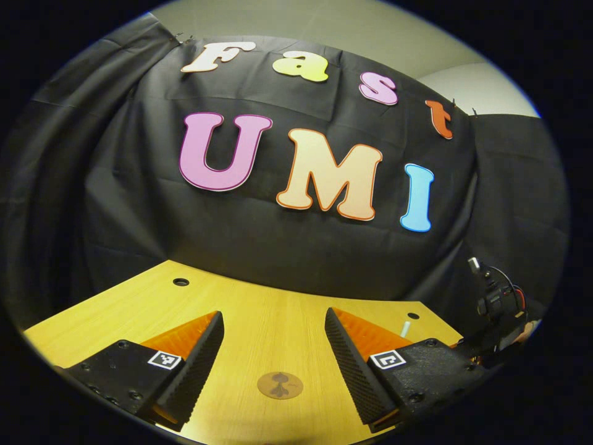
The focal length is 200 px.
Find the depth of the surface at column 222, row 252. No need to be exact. 65 cm
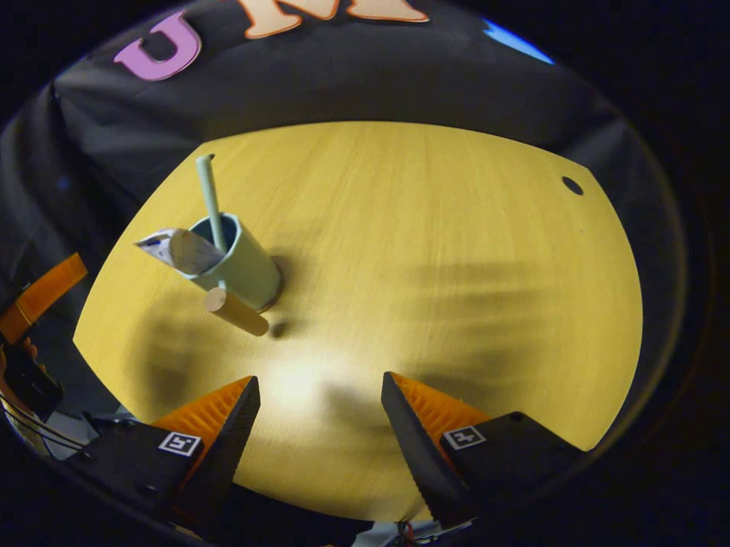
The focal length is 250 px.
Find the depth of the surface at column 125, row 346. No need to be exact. 23 cm
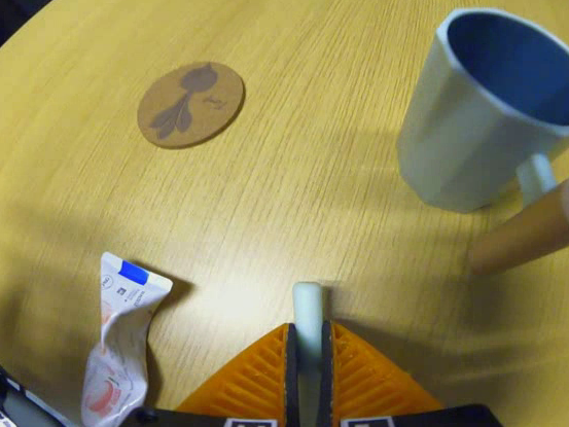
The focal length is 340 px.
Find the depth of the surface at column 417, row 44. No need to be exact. 22 cm
